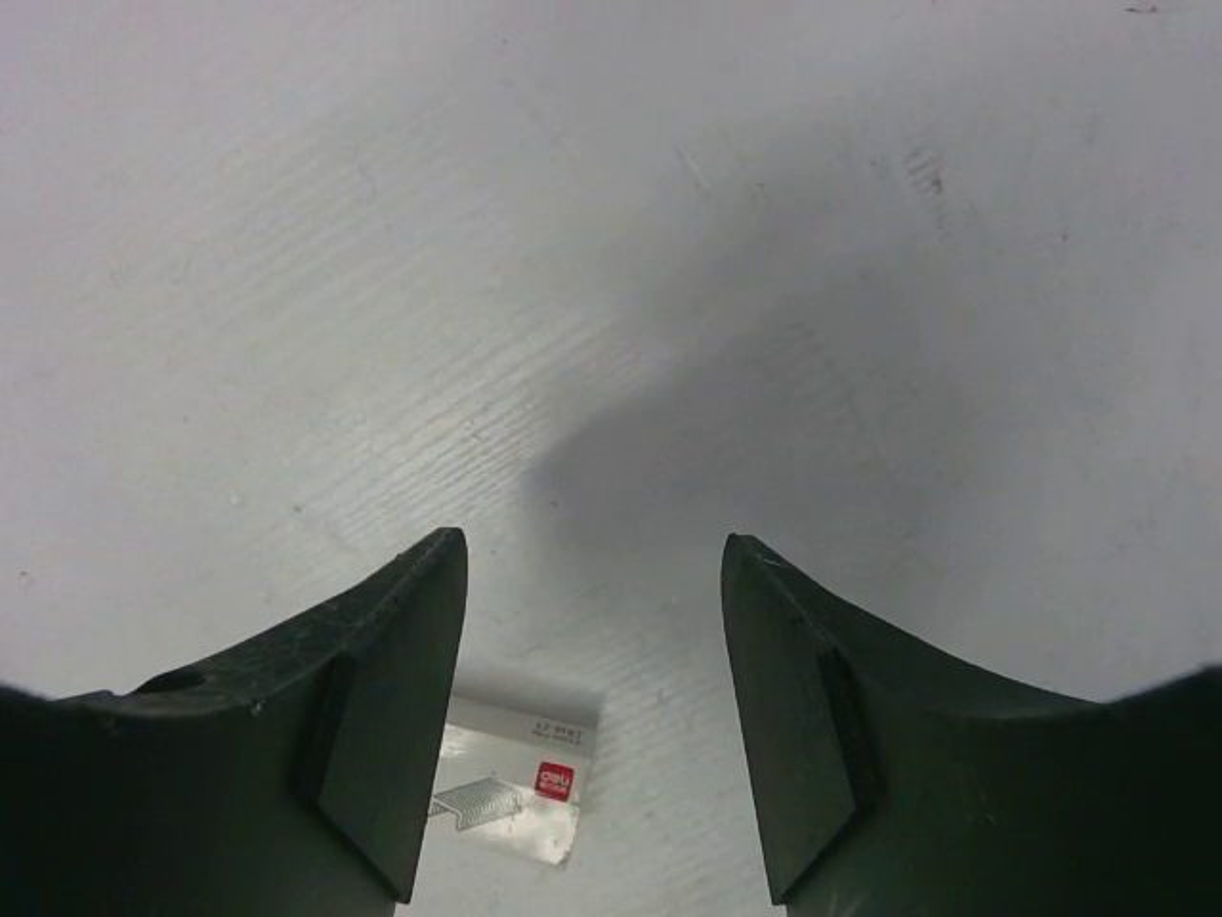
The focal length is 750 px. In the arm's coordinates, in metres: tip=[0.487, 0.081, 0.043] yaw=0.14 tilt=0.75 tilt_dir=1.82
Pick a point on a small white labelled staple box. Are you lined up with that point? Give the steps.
Small white labelled staple box: pixel (510, 768)
Spot straight below the gripper: (608, 516)
Offset right in the picture ≈ -0.021 m
Offset up in the picture ≈ -0.058 m
Picture right, in the arm's axes = (cos(yaw), sin(yaw)) = (cos(0.14), sin(0.14)) = (0.990, 0.140)
Picture up, in the arm's axes = (-sin(yaw), cos(yaw)) = (-0.140, 0.990)
Move = offset right × picture right + offset up × picture up = -0.021 × (0.990, 0.140) + (-0.058) × (-0.140, 0.990) = (-0.013, -0.060) m
Target = tip + move = (0.487, 0.081) + (-0.013, -0.060) = (0.474, 0.021) m
Distance to move = √((-0.013)² + (-0.060)²) = 0.061 m
Lined up (within 0.02 m)? 0.061 ≥ 0.02, so no
